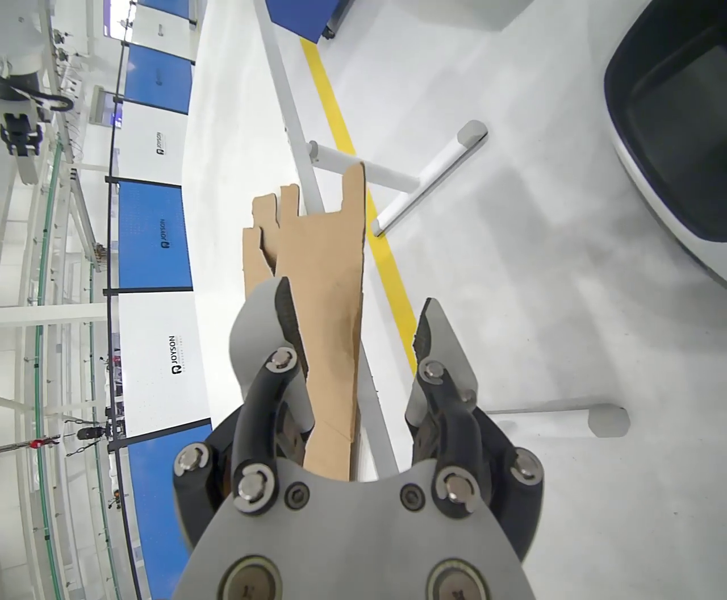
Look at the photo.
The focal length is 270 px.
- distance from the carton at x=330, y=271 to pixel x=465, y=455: 10.3 centimeters
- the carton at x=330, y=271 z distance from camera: 14.3 centimeters
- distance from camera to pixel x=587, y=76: 53.6 centimeters
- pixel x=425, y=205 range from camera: 89.9 centimeters
